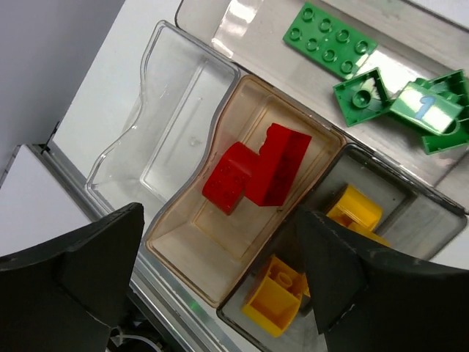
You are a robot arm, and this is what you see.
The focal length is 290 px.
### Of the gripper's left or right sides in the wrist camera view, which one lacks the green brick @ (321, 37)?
left

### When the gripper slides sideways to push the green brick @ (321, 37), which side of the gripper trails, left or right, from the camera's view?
left

